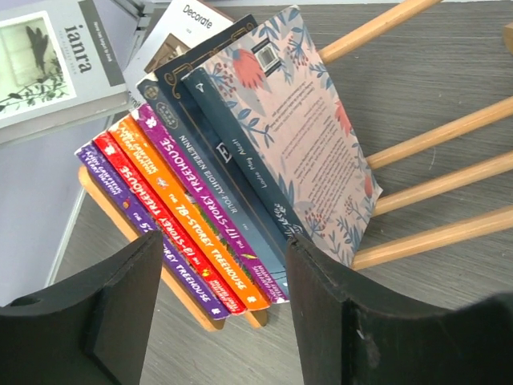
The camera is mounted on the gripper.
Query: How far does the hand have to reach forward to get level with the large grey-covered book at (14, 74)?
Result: about 28.0 centimetres
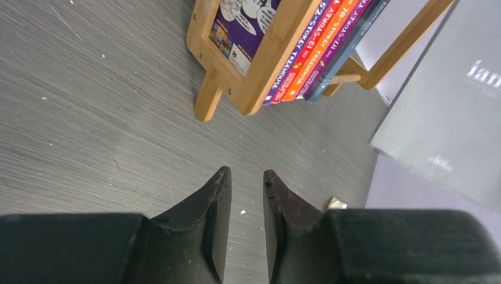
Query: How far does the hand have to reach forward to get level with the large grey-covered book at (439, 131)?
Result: about 11.2 centimetres
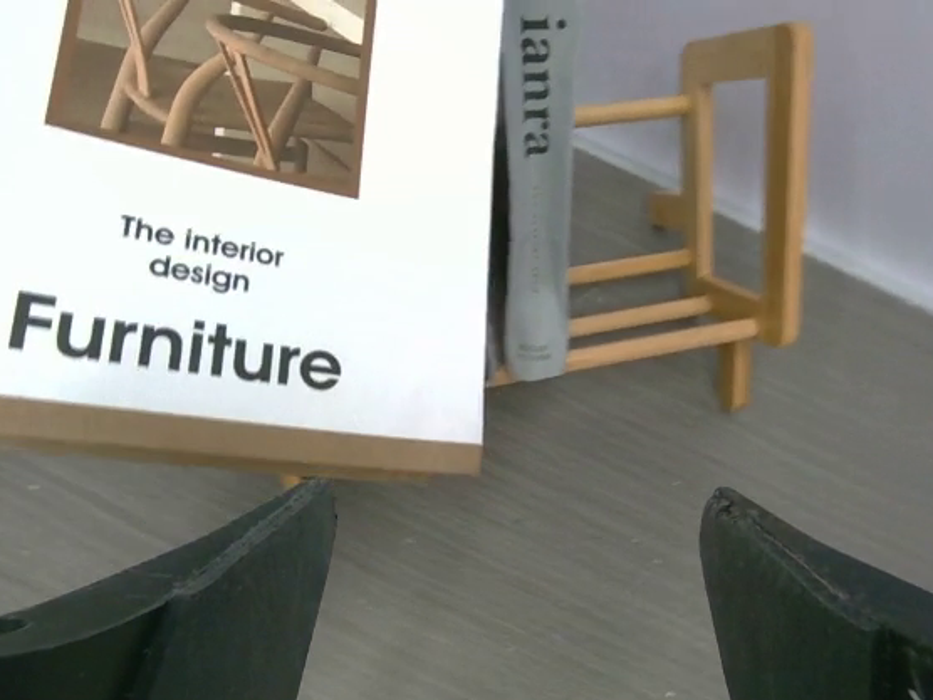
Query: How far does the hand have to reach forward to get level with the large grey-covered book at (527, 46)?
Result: about 27.1 centimetres
